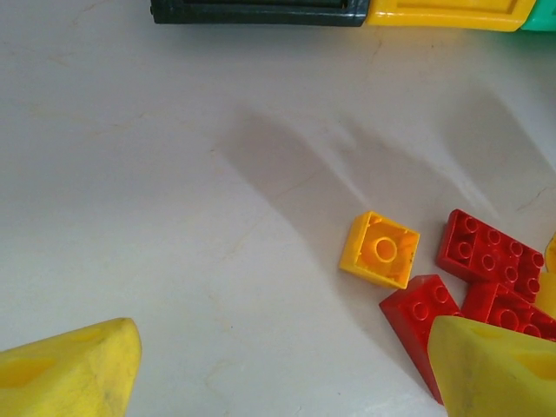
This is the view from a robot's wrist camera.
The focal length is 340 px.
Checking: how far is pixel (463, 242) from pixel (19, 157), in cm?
23.6 cm
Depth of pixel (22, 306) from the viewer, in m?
0.152 m
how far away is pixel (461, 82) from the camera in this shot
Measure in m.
0.248 m
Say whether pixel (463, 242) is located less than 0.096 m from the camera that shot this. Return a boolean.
false
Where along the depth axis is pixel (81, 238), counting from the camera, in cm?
16.4 cm
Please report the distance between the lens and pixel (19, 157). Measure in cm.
16.6 cm
